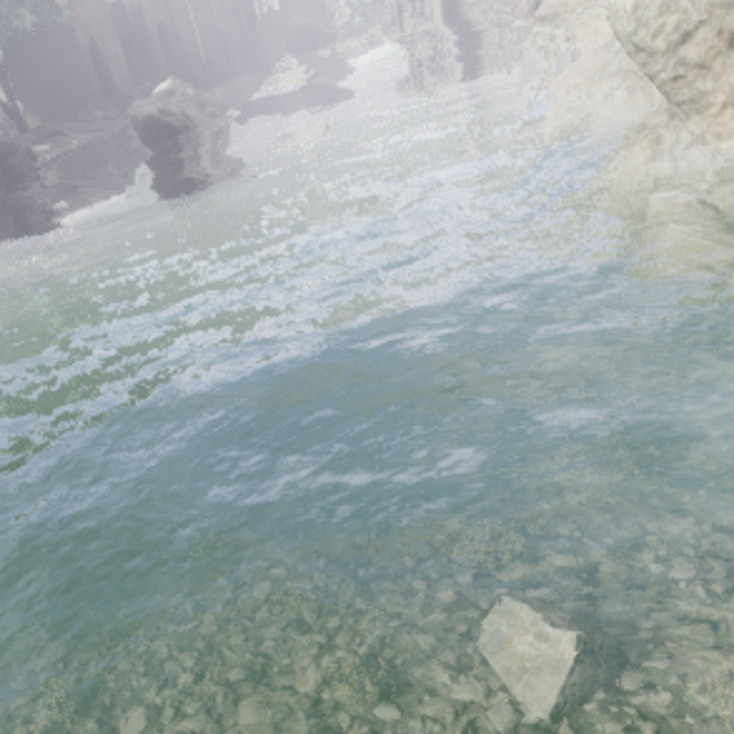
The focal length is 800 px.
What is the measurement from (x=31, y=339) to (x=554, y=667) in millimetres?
13271

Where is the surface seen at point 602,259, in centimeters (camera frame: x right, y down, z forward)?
(292, -125, 1114)

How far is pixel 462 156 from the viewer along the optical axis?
22155 mm

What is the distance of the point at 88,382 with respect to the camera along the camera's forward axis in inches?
485

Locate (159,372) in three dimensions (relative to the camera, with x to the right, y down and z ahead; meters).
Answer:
(-3.16, 0.12, 11.93)

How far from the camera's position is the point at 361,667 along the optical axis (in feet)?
16.1

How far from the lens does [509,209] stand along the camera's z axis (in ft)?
51.5

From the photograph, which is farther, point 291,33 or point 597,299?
point 291,33

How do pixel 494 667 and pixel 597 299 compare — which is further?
pixel 597 299

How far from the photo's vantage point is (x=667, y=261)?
29.8ft

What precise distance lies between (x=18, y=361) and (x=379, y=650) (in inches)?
445

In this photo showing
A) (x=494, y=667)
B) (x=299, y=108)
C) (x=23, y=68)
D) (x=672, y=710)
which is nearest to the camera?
(x=672, y=710)

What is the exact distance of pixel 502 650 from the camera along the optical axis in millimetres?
4574

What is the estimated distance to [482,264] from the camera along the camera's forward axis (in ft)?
43.7

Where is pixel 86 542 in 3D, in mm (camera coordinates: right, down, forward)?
(-2763, 1723, 7428)

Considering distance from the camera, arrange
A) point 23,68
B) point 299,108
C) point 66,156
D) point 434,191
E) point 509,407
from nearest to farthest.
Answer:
point 509,407 → point 434,191 → point 299,108 → point 66,156 → point 23,68

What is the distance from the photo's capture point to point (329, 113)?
38934mm

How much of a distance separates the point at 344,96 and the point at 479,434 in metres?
38.2

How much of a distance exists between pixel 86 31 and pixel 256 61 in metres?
26.7

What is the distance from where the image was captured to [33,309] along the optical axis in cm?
1704

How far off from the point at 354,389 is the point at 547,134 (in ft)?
27.8

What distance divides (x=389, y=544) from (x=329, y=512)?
85 cm

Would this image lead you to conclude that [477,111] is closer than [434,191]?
No
